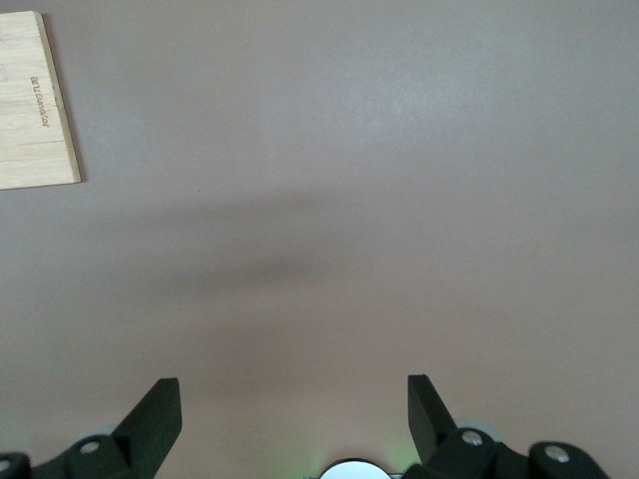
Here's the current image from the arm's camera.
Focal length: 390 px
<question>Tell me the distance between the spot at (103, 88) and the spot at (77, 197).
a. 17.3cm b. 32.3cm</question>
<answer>a</answer>
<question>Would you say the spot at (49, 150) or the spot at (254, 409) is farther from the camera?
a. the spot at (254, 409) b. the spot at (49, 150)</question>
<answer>a</answer>
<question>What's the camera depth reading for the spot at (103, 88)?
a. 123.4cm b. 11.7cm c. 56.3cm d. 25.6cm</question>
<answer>c</answer>
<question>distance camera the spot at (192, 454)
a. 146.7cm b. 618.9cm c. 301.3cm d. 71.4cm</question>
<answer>d</answer>
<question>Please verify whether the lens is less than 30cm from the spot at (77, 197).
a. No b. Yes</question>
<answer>a</answer>
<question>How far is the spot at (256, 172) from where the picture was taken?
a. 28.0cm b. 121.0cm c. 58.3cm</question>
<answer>c</answer>
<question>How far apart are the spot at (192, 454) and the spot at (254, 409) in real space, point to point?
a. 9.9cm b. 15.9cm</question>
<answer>b</answer>
